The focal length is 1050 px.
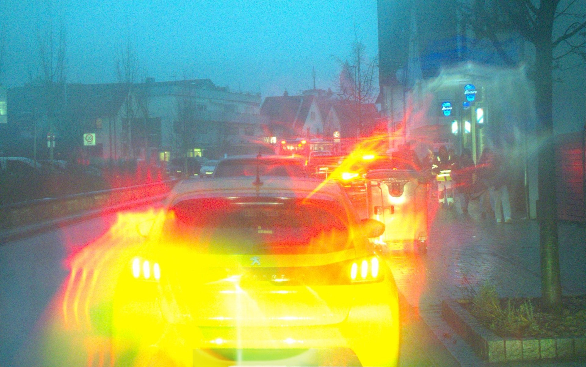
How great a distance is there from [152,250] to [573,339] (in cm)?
332

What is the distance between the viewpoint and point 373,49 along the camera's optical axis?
36.4 m

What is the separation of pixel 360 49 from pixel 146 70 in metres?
11.5

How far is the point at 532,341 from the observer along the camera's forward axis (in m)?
8.02

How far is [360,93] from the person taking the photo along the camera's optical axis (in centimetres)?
3633

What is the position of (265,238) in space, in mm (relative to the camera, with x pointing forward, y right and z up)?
(5876, -147, -328)

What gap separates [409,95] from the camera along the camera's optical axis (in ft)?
202

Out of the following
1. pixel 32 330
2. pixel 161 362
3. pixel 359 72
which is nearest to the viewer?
pixel 161 362

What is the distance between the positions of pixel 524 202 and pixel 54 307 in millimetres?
18627

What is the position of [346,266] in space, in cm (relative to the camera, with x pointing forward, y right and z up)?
(579, 31, -48)

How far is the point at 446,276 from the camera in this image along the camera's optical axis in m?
13.5

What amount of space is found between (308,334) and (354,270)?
44 centimetres

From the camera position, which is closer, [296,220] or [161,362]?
[161,362]

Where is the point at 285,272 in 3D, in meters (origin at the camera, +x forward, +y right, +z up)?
(5.68, -0.03, -0.50)

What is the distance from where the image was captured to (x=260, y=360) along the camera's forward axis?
5.62 m

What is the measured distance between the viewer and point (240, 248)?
5791 millimetres

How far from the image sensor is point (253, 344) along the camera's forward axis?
564 centimetres

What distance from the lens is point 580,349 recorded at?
7.70 meters

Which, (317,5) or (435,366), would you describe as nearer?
(317,5)

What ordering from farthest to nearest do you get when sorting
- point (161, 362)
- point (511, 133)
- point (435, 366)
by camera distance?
point (511, 133)
point (435, 366)
point (161, 362)

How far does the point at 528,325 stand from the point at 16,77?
18.3 meters

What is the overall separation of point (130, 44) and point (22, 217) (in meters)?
22.8

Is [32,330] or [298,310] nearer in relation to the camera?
[298,310]
